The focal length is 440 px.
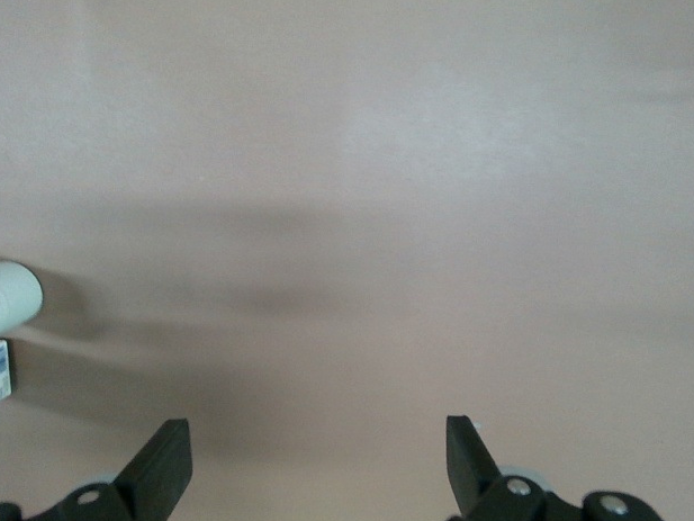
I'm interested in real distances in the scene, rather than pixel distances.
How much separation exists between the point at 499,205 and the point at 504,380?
208 millimetres

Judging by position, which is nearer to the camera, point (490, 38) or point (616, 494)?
point (616, 494)

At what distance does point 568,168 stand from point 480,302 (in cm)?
17.1

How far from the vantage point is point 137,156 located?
485 millimetres

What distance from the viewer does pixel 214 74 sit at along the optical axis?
0.463 meters

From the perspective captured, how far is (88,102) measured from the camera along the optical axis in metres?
0.476

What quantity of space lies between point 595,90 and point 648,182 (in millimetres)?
114

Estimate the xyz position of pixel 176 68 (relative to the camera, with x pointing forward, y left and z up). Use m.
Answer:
(0.464, 0.182, 0.205)

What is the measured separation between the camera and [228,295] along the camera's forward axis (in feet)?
1.681

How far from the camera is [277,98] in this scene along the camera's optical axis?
0.464 m

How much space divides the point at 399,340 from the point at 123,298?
33.5cm

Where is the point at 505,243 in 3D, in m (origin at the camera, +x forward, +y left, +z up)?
(0.480, -0.176, 0.019)

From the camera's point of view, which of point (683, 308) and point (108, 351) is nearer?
point (683, 308)

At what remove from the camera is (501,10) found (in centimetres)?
43.3

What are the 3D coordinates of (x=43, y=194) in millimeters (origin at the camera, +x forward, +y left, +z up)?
(500, 351, 77)

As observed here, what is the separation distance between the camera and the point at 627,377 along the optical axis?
1.651 feet

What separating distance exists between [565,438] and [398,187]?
36.7 cm

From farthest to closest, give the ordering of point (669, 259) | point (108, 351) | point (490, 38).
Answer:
1. point (108, 351)
2. point (669, 259)
3. point (490, 38)

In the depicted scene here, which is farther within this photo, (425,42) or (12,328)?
(12,328)

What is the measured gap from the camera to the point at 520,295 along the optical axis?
49.1cm

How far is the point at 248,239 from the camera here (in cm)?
49.7

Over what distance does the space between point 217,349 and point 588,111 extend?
19.32 inches

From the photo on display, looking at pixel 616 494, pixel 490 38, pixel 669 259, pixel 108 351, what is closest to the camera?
pixel 616 494
